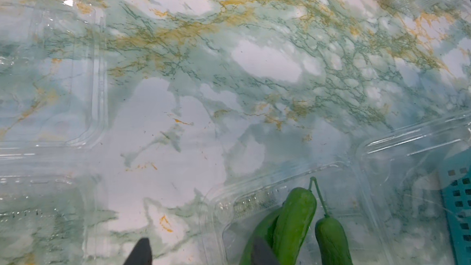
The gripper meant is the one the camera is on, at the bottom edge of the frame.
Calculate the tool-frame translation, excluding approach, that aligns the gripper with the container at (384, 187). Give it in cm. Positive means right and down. 20.3, 12.6
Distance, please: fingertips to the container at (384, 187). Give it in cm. 28.7
